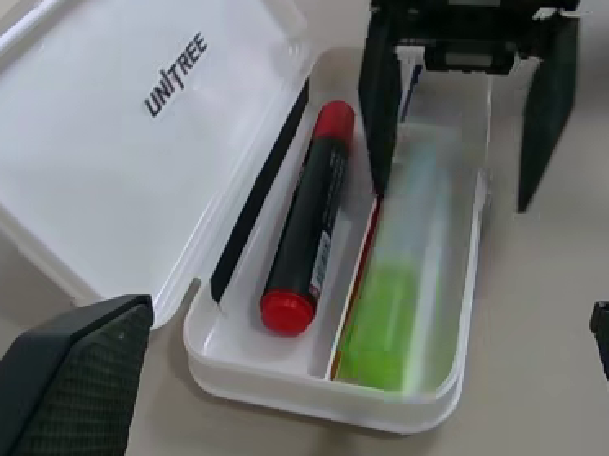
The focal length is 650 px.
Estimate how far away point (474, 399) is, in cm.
20.3
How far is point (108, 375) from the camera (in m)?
0.083
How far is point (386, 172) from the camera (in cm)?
25.9
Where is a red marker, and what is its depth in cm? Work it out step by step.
Location: (309, 216)
Edge pixels: (289, 212), (332, 225)
Apparent span = √((332 − 289)² + (225 − 212)²) = 45 px
Actual span ≈ 1.7 cm
Distance = focal length × actual span / apparent span = 650 × 1.7 / 45 = 24.6 cm
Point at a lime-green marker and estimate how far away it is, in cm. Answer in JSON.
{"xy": [402, 288], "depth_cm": 22.7}
